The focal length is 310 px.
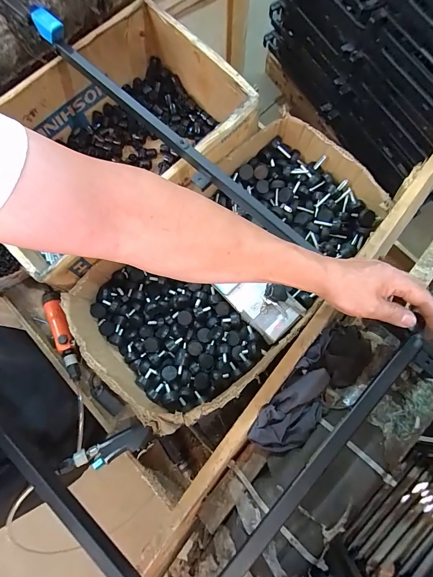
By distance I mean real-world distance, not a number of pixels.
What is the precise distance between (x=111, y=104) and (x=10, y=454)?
0.740m

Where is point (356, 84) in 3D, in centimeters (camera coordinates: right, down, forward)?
(48.8, -71.2, 109.1)

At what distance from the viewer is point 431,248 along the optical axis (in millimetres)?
563

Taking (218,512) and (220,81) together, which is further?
(220,81)

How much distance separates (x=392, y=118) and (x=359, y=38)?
282 mm

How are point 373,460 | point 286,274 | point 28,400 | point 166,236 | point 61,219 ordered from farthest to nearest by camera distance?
point 28,400 > point 373,460 > point 286,274 > point 166,236 > point 61,219

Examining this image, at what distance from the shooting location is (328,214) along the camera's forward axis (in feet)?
2.101

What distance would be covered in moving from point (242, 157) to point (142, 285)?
324 mm

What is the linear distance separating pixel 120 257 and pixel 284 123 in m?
0.500

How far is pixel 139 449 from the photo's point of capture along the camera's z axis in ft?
1.995

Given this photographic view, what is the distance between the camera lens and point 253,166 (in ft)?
2.176

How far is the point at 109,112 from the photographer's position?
29.35 inches

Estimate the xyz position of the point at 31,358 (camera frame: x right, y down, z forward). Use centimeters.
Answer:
(-36.9, 13.9, 62.4)

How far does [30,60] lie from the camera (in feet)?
2.279

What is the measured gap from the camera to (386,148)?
47.16 inches

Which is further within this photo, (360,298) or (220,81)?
(220,81)

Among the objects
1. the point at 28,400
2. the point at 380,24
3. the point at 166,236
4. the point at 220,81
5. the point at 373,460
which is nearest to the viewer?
the point at 166,236

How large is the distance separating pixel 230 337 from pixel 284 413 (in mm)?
180

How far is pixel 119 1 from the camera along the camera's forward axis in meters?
0.794

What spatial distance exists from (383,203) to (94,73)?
1.851 feet

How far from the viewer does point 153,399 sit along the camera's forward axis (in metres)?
0.556

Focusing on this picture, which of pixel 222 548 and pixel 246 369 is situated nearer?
pixel 222 548

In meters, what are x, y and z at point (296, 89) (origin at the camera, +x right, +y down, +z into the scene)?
(0.372, -0.923, 1.447)
